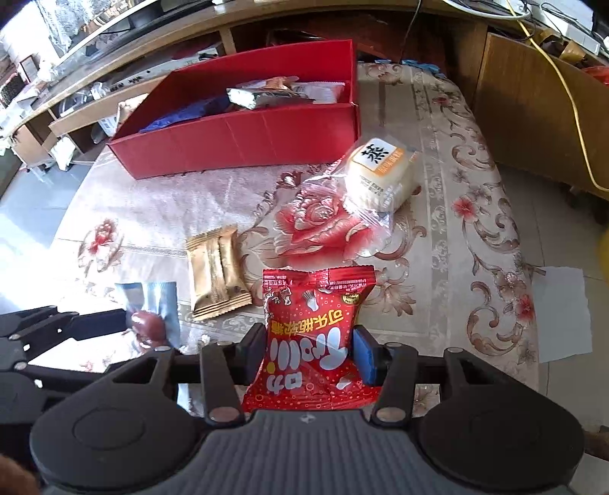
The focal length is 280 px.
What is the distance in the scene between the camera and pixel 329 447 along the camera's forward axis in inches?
1.85

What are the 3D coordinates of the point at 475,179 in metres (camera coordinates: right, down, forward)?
(0.163, -0.082, 0.231)

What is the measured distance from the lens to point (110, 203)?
300mm

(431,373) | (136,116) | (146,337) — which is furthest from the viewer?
(136,116)

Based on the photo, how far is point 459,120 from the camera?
0.268 metres

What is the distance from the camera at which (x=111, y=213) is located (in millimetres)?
292

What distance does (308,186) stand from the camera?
0.844ft

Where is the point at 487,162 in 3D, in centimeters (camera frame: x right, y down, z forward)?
(18.8, -10.6, 23.7)

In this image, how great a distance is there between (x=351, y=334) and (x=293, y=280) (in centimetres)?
4.3

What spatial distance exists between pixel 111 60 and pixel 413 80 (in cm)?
53.4

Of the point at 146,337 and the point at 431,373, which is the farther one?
the point at 146,337

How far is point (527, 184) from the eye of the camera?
51.7cm

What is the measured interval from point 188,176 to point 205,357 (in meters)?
0.266

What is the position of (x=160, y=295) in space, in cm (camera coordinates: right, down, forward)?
(-9.5, 2.0, 16.7)

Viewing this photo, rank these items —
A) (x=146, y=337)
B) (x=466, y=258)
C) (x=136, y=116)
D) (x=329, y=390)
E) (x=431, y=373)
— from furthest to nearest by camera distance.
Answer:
(x=136, y=116) → (x=466, y=258) → (x=146, y=337) → (x=329, y=390) → (x=431, y=373)

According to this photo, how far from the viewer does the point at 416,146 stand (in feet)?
0.855

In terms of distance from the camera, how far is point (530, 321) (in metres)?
0.171

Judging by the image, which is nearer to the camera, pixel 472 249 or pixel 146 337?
pixel 146 337

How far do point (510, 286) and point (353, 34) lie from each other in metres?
0.454

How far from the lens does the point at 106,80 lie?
0.423m

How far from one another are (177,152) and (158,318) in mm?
188

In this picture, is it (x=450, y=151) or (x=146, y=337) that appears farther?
(x=450, y=151)

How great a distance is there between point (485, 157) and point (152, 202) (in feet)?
1.210
